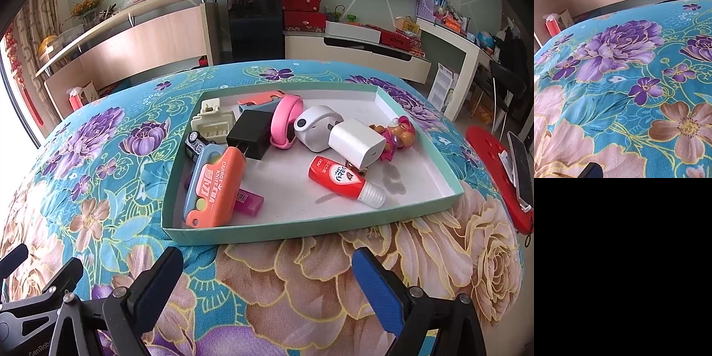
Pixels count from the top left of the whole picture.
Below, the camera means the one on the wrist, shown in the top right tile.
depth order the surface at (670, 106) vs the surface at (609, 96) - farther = surface at (609, 96)
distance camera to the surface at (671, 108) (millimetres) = 193
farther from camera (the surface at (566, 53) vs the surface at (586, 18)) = surface at (586, 18)
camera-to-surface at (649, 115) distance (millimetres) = 196
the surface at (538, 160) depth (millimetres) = 215
